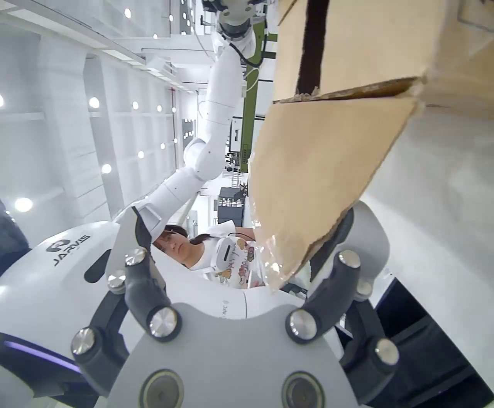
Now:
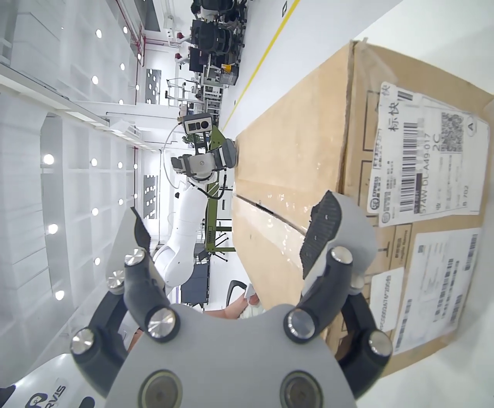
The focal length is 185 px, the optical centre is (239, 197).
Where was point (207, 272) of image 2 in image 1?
[242, 213]
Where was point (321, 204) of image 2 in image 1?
moved
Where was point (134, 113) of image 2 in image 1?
[169, 47]
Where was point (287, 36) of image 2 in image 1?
out of view
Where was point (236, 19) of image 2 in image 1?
out of view
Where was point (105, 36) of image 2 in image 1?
out of view
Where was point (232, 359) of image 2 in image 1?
on the gripper
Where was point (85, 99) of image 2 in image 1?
[119, 36]
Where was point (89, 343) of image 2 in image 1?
on the gripper
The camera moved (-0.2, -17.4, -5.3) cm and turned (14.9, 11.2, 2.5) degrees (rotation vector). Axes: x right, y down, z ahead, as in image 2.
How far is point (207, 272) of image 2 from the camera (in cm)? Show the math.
Match in image 1: (242, 213)
Lens distortion: small
Without the rotation = (242, 213) rotated by (-14.9, -11.2, -2.5) degrees = (206, 265)
Shift in y = 265 - 272 = -7 px, too small to triangulate
Depth ~ 524.6 cm
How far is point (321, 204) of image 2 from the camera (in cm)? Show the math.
Match in image 1: it moved, so can't triangulate
Depth ~ 9.2 cm
